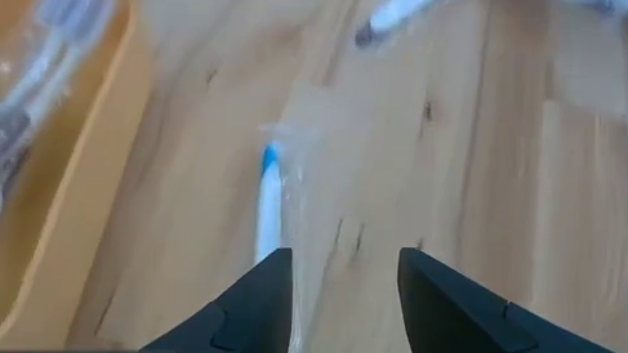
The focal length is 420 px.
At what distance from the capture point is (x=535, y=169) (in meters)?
0.205

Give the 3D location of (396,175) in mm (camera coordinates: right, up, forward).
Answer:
(40, 0, 203)

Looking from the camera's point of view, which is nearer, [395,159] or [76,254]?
[76,254]

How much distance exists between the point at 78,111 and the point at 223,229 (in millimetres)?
89

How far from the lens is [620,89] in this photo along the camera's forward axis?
0.228 meters

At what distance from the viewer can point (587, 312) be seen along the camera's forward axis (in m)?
0.173

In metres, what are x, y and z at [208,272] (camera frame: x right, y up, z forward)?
(-0.046, -0.042, 0.181)

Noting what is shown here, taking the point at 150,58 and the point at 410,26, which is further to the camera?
the point at 410,26

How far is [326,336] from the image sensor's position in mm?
169

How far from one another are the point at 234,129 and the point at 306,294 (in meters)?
0.092

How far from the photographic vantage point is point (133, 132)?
200mm

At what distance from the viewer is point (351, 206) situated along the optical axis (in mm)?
195

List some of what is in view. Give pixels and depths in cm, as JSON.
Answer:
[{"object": "wrapped blue-and-white toothbrush", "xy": [270, 202], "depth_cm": 19.5}, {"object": "loose white toothbrush", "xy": [406, 5], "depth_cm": 25.2}, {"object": "orange tray", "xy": [93, 144], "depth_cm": 15.8}]

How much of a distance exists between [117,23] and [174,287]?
12.0cm

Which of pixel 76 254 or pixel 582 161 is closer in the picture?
pixel 76 254

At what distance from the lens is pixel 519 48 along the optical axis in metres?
0.242

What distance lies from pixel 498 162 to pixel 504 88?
0.048m

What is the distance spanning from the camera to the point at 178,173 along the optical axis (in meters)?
0.203
